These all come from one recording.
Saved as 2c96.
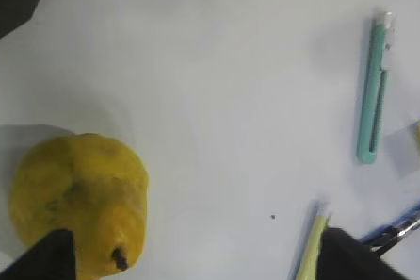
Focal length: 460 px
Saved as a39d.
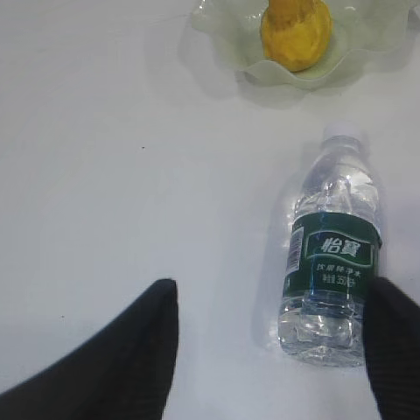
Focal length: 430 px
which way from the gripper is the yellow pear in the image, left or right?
Right
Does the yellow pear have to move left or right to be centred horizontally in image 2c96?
Right
